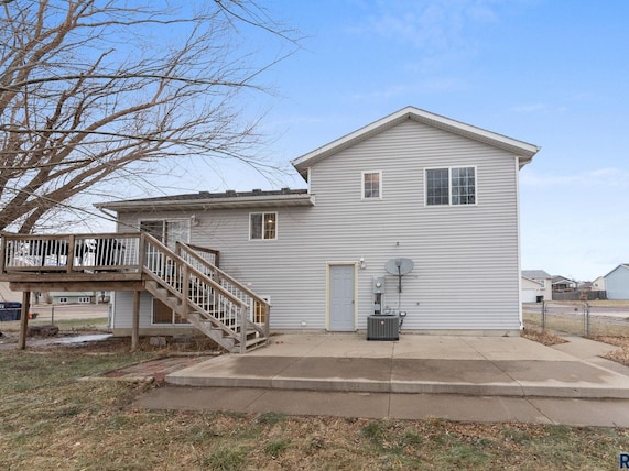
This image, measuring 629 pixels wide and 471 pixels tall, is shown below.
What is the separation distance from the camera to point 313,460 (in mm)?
3522

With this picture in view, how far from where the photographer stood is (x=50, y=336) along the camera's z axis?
518 inches

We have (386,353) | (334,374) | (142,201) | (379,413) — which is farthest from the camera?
(142,201)

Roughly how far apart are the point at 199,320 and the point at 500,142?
907 centimetres

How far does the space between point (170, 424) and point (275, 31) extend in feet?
13.5

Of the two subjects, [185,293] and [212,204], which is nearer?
[185,293]

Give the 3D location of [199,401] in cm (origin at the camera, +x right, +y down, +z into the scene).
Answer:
(-151, 218, 535)

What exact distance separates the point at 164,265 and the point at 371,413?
617 centimetres

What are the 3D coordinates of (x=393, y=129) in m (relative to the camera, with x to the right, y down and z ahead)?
(2.34, -3.14, 11.94)

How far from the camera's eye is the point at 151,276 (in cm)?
909

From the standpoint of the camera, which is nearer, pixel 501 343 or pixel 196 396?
pixel 196 396

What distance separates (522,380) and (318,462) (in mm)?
3799

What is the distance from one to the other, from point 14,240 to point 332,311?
8120 millimetres

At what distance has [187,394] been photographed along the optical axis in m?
5.68

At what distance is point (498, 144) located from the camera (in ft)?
36.9

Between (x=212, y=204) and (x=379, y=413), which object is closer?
(x=379, y=413)

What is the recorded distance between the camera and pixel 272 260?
40.1 feet

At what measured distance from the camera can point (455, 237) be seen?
11390 millimetres

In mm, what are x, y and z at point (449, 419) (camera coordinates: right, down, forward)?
(1499, 2039, 4479)

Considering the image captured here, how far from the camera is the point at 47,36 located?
151 inches

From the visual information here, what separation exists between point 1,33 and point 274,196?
335 inches

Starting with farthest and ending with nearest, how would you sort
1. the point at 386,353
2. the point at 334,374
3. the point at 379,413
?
the point at 386,353 > the point at 334,374 > the point at 379,413

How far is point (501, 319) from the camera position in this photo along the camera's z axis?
432 inches
